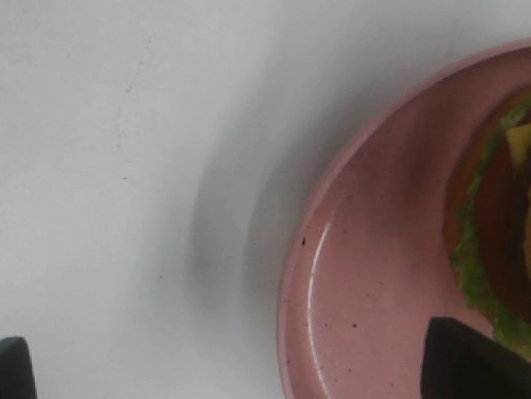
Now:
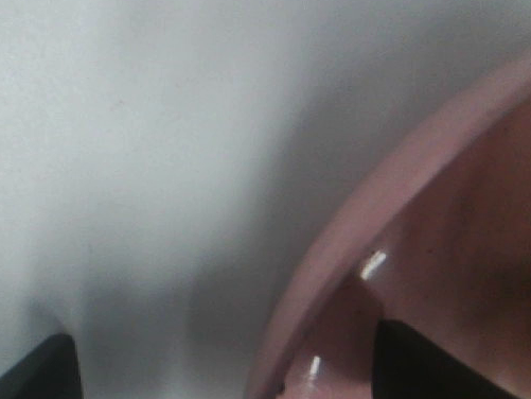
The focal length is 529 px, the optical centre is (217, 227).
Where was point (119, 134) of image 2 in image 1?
[216, 133]
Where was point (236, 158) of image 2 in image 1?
[273, 146]
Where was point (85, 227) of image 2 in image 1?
[196, 181]
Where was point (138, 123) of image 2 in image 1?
[225, 128]
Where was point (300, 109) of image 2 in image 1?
[304, 122]
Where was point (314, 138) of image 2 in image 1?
[312, 136]
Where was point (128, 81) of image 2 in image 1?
[221, 108]
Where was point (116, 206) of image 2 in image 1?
[212, 170]
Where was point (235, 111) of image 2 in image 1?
[273, 123]
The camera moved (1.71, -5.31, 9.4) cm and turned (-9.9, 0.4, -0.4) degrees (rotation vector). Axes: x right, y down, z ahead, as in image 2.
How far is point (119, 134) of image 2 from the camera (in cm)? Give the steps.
Same point in image 1: (216, 133)
Lens distortion: small
With the camera's turn undone = (216, 133) rotated by (9.9, -0.4, 0.4) degrees = (213, 35)
Disparity in y = 35 − 134 = -99 px
Pixels from centre = 35 − 227 = -192 px
Depth = (focal length × move down − pixels from centre × move ahead) ÷ disparity = (529 × (-5.31) − (-192) × 9.4) ÷ (-99) = (-2808.99 − (-1804.8)) ÷ (-99) = -1004.19 ÷ (-99) = 10.1 cm
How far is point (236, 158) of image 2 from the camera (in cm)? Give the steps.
Same point in image 1: (273, 146)
Lens distortion: small
With the camera's turn undone = (273, 146) rotated by (9.9, -0.4, 0.4) degrees = (272, 49)
Disparity in y = 49 − 158 = -109 px
Pixels from centre = 49 − 227 = -178 px
Depth = (focal length × move down − pixels from centre × move ahead) ÷ disparity = (529 × (-5.31) − (-178) × 9.4) ÷ (-109) = (-2808.99 − (-1673.2)) ÷ (-109) = -1135.79 ÷ (-109) = 10.4 cm
